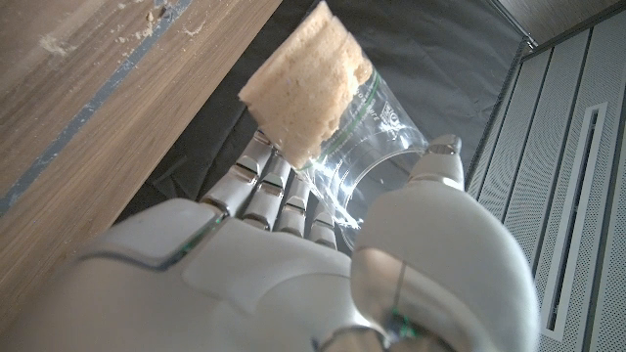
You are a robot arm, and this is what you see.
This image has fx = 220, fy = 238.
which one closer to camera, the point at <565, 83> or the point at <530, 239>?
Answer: point at <530, 239>
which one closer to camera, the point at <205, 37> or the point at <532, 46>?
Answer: point at <205, 37>
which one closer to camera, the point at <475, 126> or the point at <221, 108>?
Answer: point at <221, 108>
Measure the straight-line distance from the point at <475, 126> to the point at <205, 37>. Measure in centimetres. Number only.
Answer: 91.4
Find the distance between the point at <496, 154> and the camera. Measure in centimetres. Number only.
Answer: 155.7
